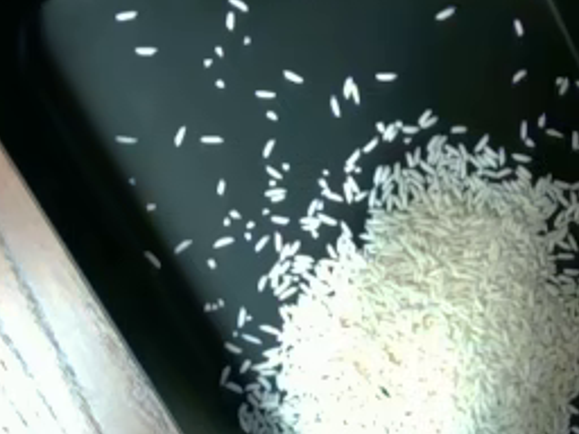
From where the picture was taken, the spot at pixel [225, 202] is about 25 cm away.
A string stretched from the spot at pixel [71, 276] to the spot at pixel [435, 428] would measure 13 cm.
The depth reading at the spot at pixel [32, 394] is 25 cm.
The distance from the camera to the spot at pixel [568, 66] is 25 cm.
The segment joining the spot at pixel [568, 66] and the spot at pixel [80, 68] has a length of 16 cm.
